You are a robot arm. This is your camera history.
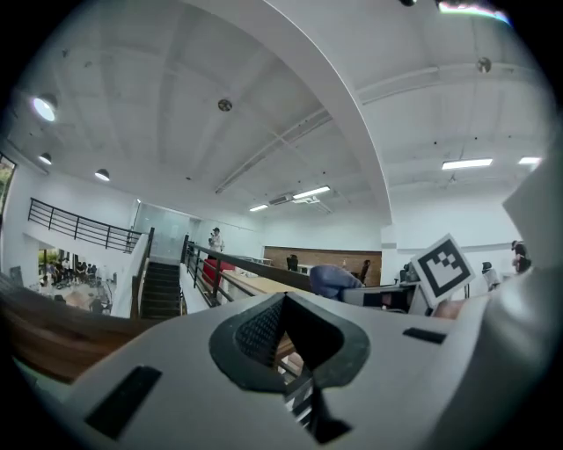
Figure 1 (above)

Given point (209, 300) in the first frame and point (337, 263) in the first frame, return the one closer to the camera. point (209, 300) in the first frame
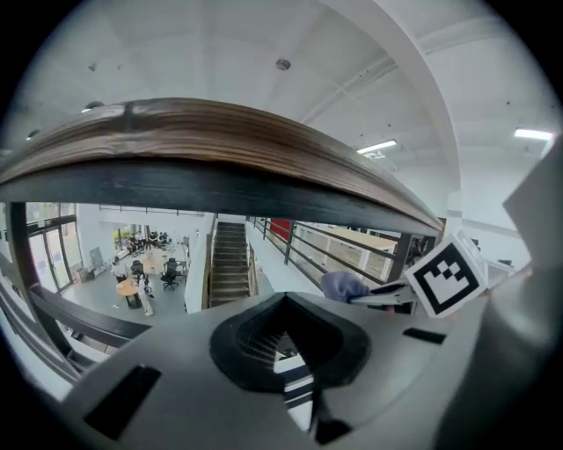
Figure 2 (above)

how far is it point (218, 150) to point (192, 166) 5 cm
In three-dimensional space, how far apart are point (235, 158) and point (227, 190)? 6 cm
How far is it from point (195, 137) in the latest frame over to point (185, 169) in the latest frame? 7 cm
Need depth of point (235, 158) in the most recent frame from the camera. 20 cm
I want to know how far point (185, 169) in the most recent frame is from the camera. 20 cm
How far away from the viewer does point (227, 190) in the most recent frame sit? 20 cm
